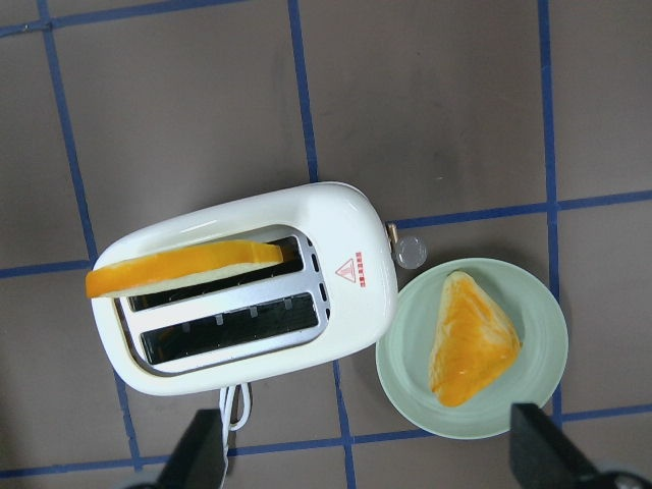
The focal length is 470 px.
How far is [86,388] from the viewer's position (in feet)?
1.75

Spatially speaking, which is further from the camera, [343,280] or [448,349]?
[448,349]

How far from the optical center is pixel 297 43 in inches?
18.59

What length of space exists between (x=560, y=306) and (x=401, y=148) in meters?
0.24

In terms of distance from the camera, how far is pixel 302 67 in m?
0.48

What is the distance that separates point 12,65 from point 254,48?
24.8 cm

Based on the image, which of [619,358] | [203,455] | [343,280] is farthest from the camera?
[619,358]

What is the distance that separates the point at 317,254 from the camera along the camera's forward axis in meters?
0.34

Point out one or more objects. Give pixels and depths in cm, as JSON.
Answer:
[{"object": "silver knob", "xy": [410, 252], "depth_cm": 49.7}]

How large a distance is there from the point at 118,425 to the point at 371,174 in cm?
40.0

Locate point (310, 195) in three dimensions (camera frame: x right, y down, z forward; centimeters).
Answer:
(-1.3, -3.7, 35.0)

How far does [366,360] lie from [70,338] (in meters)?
0.33

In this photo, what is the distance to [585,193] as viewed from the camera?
1.609 ft

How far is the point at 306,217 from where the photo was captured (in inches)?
13.44

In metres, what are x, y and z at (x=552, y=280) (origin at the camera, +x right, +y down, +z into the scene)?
(0.239, 0.039, 0.505)

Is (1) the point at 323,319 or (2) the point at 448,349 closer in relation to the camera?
(1) the point at 323,319

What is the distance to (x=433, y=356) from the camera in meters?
0.49

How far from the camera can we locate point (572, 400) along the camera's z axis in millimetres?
523
